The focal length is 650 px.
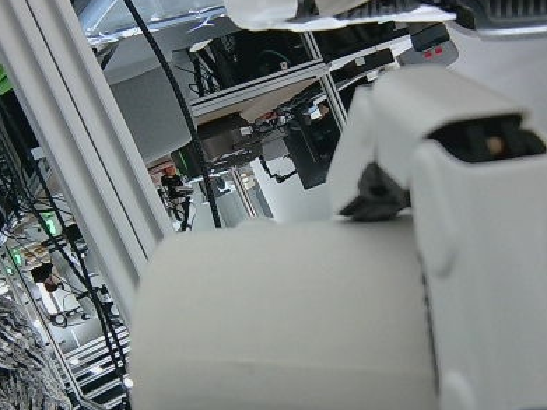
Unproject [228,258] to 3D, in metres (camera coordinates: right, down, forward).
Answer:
(-0.008, 0.010, 0.116)

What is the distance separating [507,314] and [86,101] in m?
0.455

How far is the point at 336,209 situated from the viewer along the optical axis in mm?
119

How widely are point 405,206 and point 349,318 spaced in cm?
2.3

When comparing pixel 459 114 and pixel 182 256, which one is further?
pixel 182 256

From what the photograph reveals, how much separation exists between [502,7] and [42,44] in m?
0.369

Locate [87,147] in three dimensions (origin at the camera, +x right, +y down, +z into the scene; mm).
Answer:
(-136, -42, 484)

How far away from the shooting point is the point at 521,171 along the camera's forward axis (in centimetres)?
7.8

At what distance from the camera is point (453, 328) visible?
0.263 ft

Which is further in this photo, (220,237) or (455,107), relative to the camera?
(220,237)

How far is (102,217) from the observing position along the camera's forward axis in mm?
483

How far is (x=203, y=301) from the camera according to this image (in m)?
0.110

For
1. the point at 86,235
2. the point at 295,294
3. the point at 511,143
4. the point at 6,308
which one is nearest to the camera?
the point at 511,143

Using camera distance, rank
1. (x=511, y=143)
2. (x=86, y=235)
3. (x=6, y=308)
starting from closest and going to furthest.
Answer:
(x=511, y=143) < (x=86, y=235) < (x=6, y=308)

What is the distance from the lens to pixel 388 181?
0.342 ft

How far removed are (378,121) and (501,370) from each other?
0.139 feet

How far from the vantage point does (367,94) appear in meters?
0.107

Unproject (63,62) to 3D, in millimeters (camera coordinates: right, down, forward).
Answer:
(-153, -104, 488)

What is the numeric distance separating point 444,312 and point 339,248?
3.0 centimetres

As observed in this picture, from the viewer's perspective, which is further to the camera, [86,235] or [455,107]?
[86,235]

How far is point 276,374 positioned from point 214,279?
0.073 feet

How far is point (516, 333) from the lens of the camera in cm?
7.5

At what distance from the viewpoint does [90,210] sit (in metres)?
0.480
